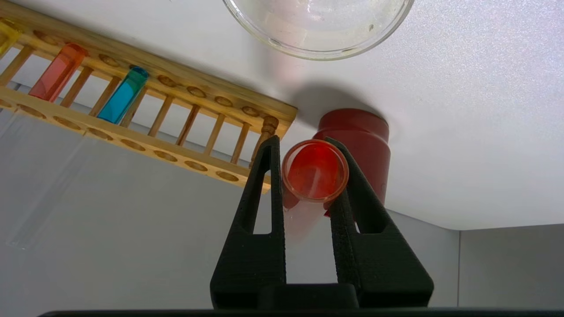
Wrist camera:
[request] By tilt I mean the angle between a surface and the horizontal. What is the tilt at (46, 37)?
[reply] 3°.
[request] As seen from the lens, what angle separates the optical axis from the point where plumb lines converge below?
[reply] 69°.
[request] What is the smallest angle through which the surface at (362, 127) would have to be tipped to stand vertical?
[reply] 3°.
